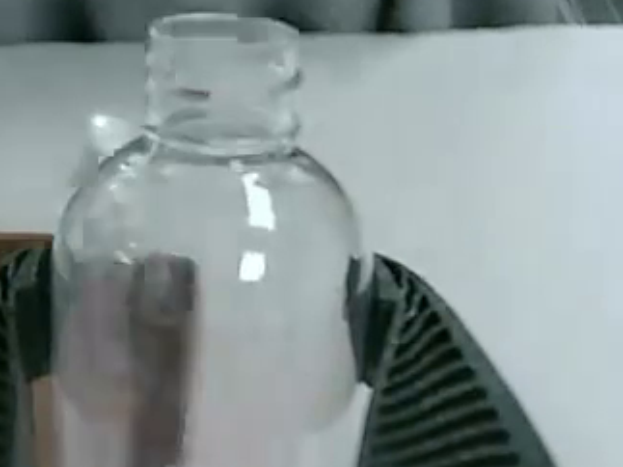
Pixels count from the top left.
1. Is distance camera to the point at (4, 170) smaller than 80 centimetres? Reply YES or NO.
YES.
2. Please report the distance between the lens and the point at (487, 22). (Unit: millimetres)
Roughly 551 millimetres.
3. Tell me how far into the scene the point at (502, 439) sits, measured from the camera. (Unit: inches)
Roughly 3.8 inches.
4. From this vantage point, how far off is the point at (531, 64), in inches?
Roughly 21.3 inches.
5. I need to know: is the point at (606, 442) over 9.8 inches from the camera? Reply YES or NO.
YES.
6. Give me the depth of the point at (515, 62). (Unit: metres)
Roughly 0.543 metres.
